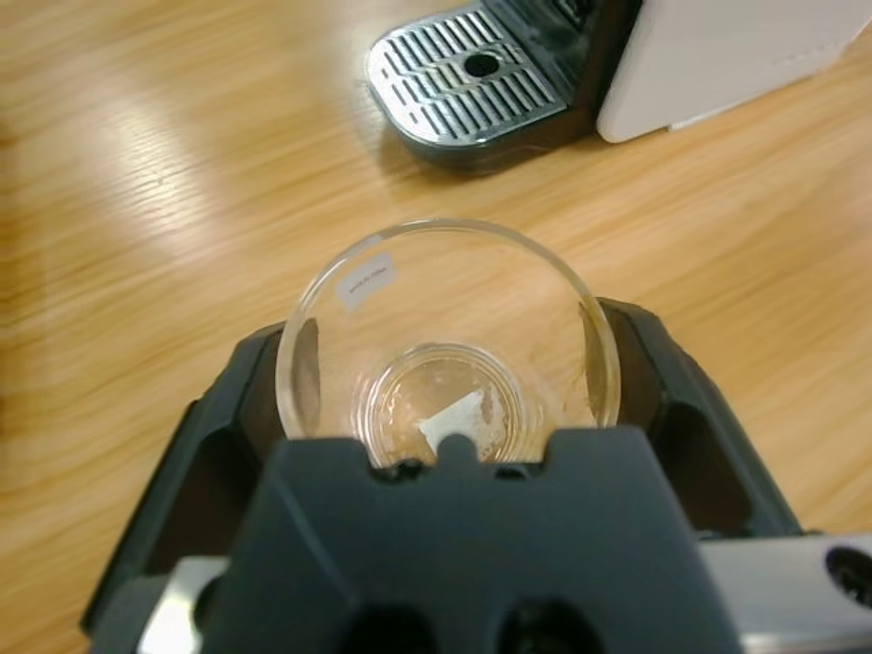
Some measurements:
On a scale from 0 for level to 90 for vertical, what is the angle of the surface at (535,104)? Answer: 2 deg
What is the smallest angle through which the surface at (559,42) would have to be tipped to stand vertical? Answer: 1 deg
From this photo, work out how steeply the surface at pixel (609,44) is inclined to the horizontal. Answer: 89 deg
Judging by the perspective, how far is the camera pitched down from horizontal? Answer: 68 deg
